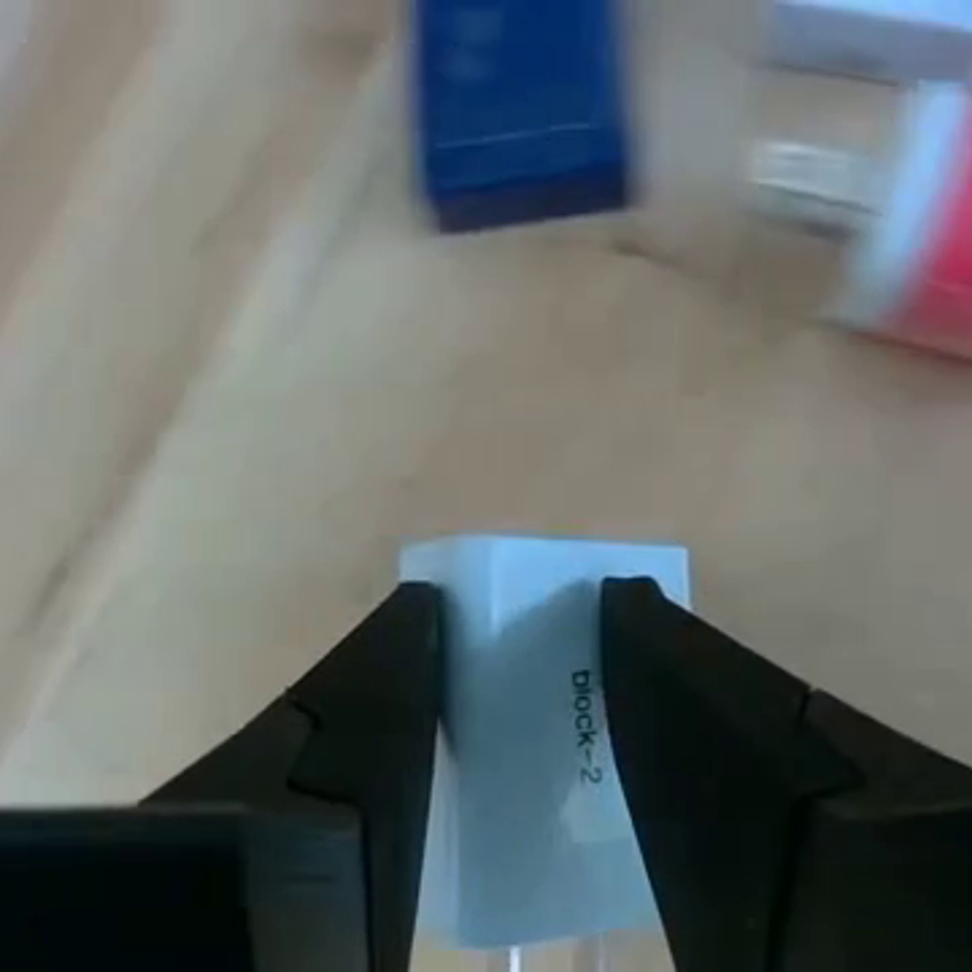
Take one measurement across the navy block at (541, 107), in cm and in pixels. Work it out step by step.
Physical size ~ 3.0 cm
Edge pixels: (419, 117), (621, 102)
Size in the image = sqrt((621 - 419)**2 + (117 - 102)**2) = 203 px
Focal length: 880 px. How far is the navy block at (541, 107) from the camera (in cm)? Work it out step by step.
Depth = focal length * physical size / size in the image = 880 * 3.0 / 203 = 13.0 cm
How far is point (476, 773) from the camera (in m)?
0.100
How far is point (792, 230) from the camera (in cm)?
13.3
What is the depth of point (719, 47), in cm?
14.0
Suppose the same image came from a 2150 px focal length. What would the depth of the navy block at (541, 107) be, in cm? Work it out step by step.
Depth = focal length * physical size / size in the image = 2150 * 3.0 / 203 = 31.8 cm
